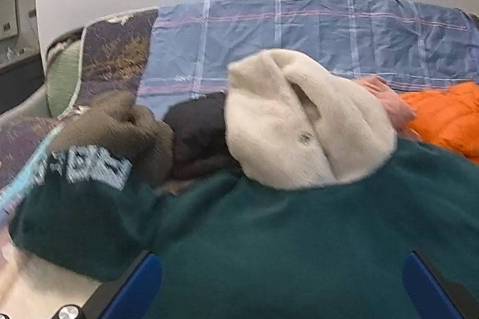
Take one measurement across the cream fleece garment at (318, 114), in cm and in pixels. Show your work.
Real size ≈ 24.9 cm
Edge pixels: (225, 126), (384, 107)
Size in pixels = √((384 − 225)² + (126 − 107)²) = 160 px
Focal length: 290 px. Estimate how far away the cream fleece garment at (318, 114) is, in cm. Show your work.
Distance from the camera = focal length × real size / size in pixels = 290 × 24.9 / 160 = 45.1 cm
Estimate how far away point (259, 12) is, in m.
1.115
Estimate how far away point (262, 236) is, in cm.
34.8
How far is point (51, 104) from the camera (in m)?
1.190
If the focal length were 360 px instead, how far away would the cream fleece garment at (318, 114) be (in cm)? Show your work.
Distance from the camera = focal length × real size / size in pixels = 360 × 24.9 / 160 = 56.0 cm
